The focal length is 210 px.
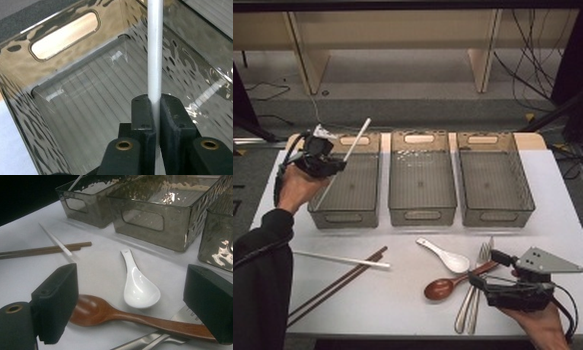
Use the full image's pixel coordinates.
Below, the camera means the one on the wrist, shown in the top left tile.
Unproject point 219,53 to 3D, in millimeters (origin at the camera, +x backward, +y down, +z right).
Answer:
(-192, -33, 99)

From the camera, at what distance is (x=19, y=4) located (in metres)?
1.44

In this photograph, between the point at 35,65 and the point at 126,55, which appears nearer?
the point at 35,65

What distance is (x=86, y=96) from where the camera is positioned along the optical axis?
25.3 centimetres

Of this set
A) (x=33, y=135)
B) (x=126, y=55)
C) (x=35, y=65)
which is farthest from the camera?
(x=126, y=55)

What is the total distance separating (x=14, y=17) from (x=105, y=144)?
1398mm

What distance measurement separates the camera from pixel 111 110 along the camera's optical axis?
0.784 ft

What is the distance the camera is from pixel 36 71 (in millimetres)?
260

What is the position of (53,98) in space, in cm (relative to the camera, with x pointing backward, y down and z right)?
(-26.0, 1.4, -7.6)

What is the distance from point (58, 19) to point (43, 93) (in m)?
0.09

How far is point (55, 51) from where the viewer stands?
253mm

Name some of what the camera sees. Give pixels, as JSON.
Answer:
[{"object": "white chopstick", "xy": [154, 43]}]

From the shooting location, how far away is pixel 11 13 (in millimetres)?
1401

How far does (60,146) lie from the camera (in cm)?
22.9

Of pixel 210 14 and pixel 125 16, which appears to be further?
pixel 210 14

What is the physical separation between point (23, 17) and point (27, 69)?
1.28m

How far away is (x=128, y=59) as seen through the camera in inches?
10.66

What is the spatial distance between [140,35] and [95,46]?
2.48 inches
